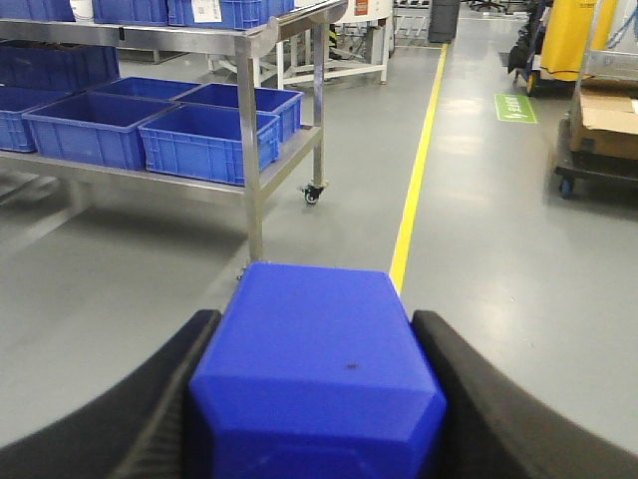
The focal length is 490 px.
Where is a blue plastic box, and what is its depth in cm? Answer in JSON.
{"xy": [315, 384], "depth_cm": 8.5}
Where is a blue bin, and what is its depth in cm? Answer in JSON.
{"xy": [90, 127], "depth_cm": 172.9}
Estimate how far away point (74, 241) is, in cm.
204.9
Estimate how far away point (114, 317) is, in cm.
165.7
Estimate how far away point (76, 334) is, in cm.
158.2
